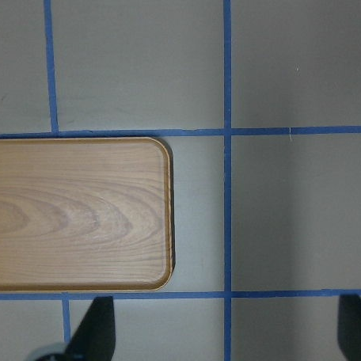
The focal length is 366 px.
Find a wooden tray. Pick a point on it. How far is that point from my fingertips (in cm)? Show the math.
Where the fingertips would meet: pixel (224, 304), depth ≈ 16.0 cm
Wooden tray: pixel (62, 214), depth ≈ 52.8 cm
Forward = object depth − fingertip depth = 52.8 − 16.0 = 36.8 cm
Right of the fingertips ≈ -20.5 cm
Down from the fingertips ≈ 0.5 cm
Distance = √(forward² + right² + down²) = √(36.8² + (-20.5)² + 0.5²) = 42.1 cm
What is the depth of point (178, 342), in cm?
55.3
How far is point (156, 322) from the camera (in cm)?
54.9
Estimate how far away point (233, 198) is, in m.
0.525
